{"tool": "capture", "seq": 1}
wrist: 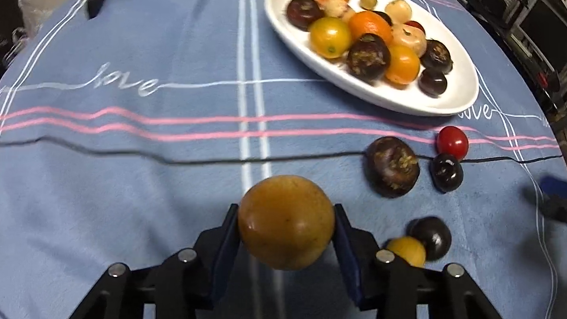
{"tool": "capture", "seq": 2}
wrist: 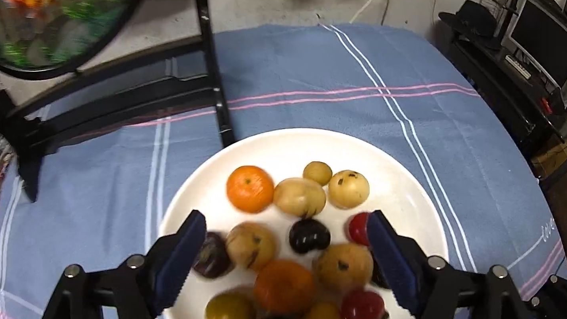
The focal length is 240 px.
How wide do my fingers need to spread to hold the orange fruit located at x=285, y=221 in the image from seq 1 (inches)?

1.7 inches

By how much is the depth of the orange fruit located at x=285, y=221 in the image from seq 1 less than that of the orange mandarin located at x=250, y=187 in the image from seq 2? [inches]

4.3 inches

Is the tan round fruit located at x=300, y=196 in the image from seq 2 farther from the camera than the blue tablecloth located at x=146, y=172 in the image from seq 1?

Yep

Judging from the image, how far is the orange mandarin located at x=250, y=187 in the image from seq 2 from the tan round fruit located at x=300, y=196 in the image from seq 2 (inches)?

1.7 inches

